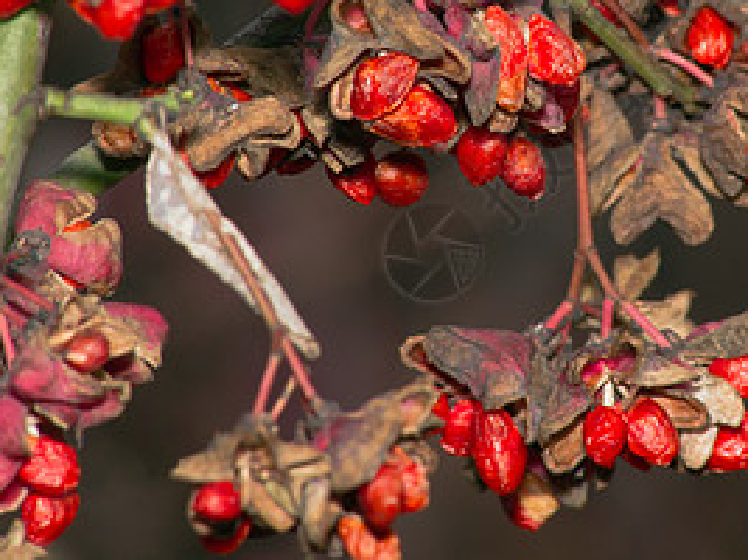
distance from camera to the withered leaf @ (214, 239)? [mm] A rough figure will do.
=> 166
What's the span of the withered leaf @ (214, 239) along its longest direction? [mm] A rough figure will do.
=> 17
